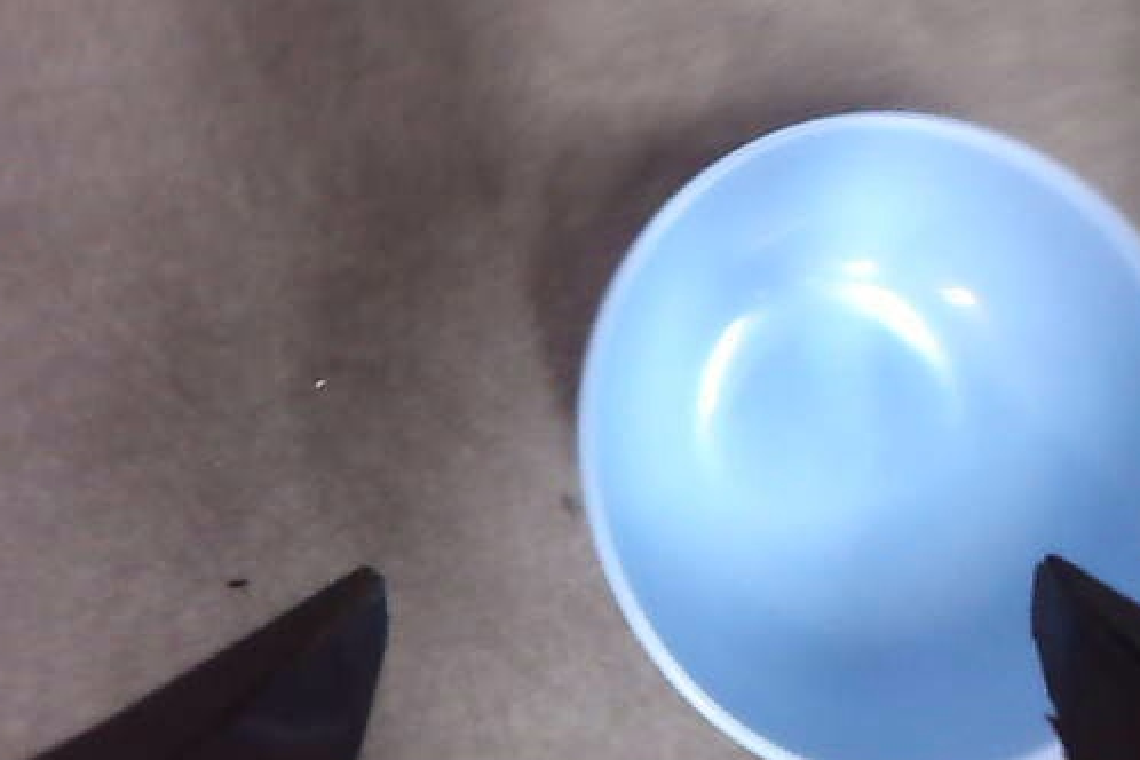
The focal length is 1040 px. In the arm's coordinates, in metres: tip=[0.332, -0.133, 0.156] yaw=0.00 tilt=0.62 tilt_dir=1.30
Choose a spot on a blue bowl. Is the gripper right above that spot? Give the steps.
Blue bowl: pixel (896, 369)
Spot straight below the gripper: (643, 591)
Gap right in the image ≈ 0.068 m
Gap up in the image ≈ 0.054 m
Image right, in the arm's axes = (cos(yaw), sin(yaw)) = (cos(0.00), sin(0.00)) = (1.000, 0.000)
Image up, in the arm's axes = (-sin(yaw), cos(yaw)) = (0.000, 1.000)
Move = gap right × image right + gap up × image up = 0.068 × (1.000, 0.000) + 0.054 × (0.000, 1.000) = (0.068, 0.054) m
New position = tip + move = (0.332, -0.133) + (0.068, 0.054) = (0.400, -0.079) m
Length of the move = √(0.068² + 0.054²) = 0.087 m
Lined up (within 0.02 m)? 0.087 ≥ 0.02, so no
